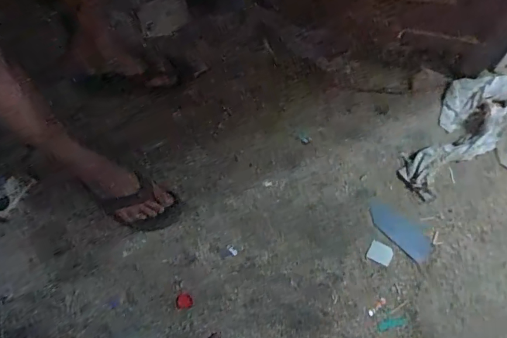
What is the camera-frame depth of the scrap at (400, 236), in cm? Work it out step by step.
Edge pixels: (370, 202), (430, 255)
Physical span across the line of sight: about 18.4 cm
Span in pixels = sqrt((430 - 370)^2 + (255 - 202)^2) = 80 px
Focal length: about 430 px
Depth = focal length * physical span / span in pixels = 430 * 18.4 / 80 = 98.9 cm
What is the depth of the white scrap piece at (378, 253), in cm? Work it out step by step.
Edge pixels: (369, 247), (392, 258)
Physical span across the line of sight: about 5.8 cm
Span in pixels = sqrt((392 - 369)^2 + (258 - 247)^2) = 25 px
Depth = focal length * physical span / span in pixels = 430 * 5.8 / 25 = 99.8 cm
